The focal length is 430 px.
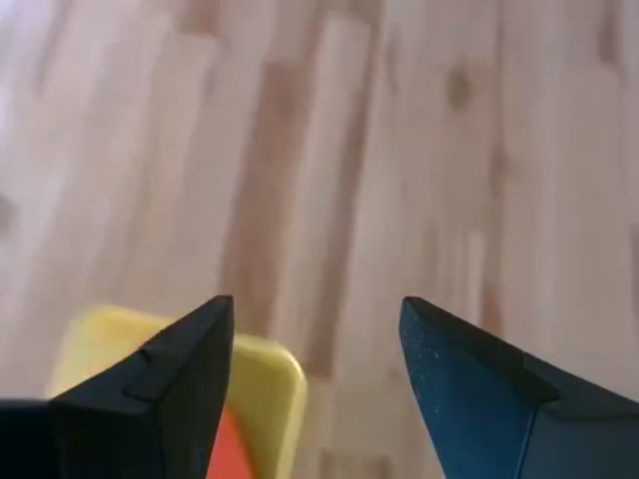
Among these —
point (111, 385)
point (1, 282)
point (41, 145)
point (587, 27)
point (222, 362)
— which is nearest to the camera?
point (111, 385)

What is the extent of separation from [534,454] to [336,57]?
1.072 ft

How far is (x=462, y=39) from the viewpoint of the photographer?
1.132ft

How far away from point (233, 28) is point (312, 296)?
0.228m

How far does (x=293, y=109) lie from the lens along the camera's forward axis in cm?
32.7

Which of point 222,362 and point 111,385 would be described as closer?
point 111,385

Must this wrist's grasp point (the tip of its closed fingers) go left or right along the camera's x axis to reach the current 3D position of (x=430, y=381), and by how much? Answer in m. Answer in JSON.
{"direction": "right", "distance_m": 0.022}

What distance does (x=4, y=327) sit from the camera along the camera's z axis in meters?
0.280

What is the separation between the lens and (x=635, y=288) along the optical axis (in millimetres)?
291

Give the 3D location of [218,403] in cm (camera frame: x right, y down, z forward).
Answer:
(-2.1, 3.5, 8.9)

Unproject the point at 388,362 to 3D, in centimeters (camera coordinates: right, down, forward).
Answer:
(4.3, 7.8, 27.7)

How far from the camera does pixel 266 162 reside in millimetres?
315

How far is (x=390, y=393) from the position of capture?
0.272 m

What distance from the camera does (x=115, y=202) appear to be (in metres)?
0.306

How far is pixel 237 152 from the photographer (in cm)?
31.7

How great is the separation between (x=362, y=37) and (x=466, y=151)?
123 millimetres

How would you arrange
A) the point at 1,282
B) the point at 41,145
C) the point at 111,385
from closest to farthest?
the point at 111,385
the point at 1,282
the point at 41,145

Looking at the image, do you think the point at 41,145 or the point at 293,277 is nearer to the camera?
the point at 293,277

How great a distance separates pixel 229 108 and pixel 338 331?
0.610 ft

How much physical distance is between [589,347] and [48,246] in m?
0.370

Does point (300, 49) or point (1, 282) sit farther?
point (300, 49)

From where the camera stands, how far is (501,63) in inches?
13.33

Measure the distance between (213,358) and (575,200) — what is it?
0.992 ft

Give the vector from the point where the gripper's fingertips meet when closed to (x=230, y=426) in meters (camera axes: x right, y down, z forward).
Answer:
(-0.055, 0.092, 0.144)

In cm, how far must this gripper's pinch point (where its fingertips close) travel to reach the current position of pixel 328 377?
17.8

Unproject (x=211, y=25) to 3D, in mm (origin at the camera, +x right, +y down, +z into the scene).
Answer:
(-90, -176, 349)

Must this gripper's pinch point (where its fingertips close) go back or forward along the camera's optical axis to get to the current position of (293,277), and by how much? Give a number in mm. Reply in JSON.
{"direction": "forward", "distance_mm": 182}
